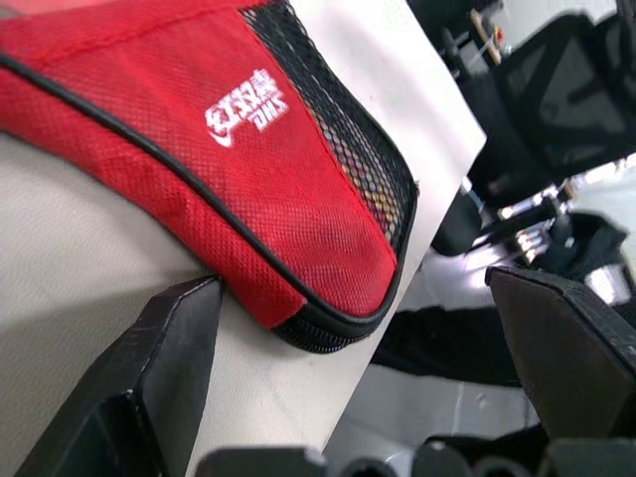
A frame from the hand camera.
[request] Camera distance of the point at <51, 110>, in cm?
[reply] 8cm
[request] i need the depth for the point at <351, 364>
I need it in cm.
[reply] 14cm
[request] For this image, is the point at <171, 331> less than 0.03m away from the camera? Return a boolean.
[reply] false
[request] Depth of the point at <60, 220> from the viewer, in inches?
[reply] 3in
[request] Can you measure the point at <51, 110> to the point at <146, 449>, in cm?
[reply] 7cm
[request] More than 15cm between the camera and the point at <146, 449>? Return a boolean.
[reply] false
